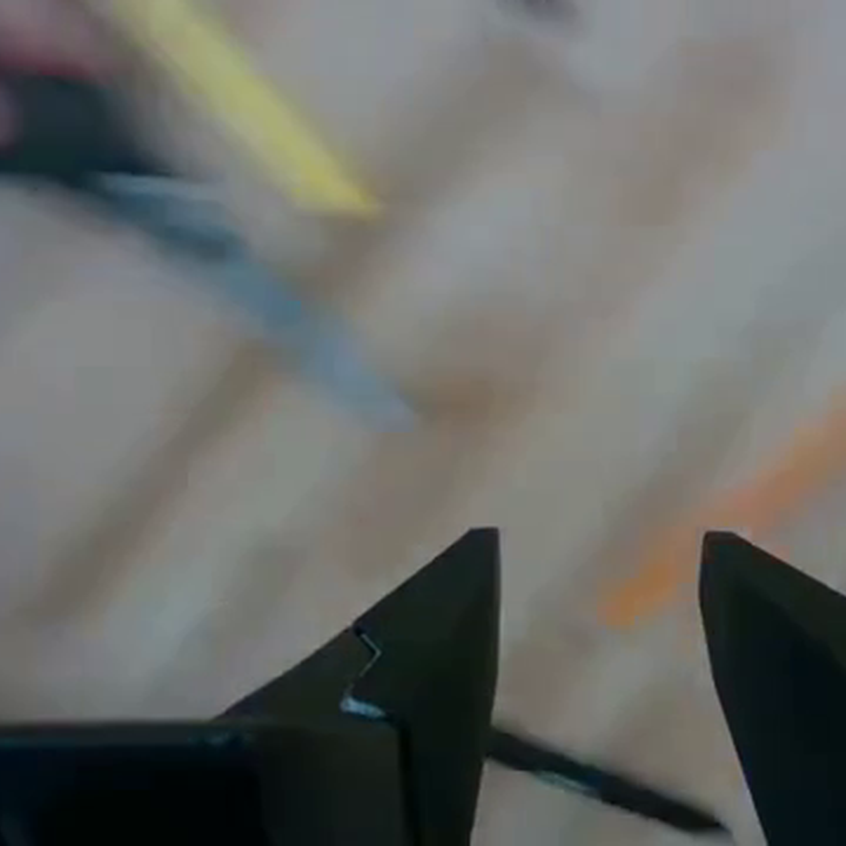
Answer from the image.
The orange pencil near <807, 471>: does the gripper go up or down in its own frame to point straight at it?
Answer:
down
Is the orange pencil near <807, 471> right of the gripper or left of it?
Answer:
right
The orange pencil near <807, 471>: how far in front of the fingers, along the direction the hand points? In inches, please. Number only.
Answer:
6.0
